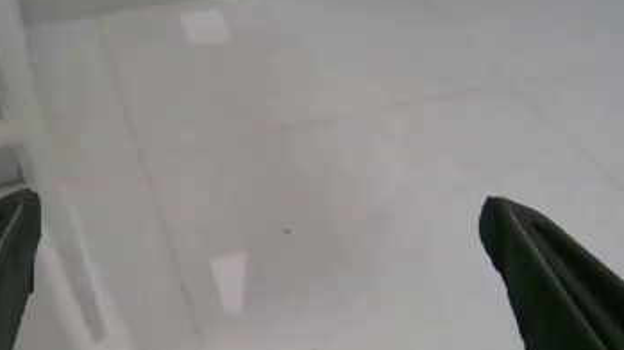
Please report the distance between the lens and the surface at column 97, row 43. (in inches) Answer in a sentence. From where the picture was taken, the surface at column 97, row 43 is about 47.6 inches away.
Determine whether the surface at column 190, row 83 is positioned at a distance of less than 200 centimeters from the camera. Yes.
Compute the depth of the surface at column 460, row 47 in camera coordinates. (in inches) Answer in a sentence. Seen from the camera, the surface at column 460, row 47 lies at a depth of 51.2 inches.
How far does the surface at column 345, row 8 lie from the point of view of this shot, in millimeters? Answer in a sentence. The surface at column 345, row 8 sits 1372 millimeters from the camera.
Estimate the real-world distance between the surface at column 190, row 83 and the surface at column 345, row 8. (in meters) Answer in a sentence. Measured point to point, the surface at column 190, row 83 and the surface at column 345, row 8 are 0.432 meters apart.
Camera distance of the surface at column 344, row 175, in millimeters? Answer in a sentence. The distance between the lens and the surface at column 344, row 175 is 1008 millimeters.
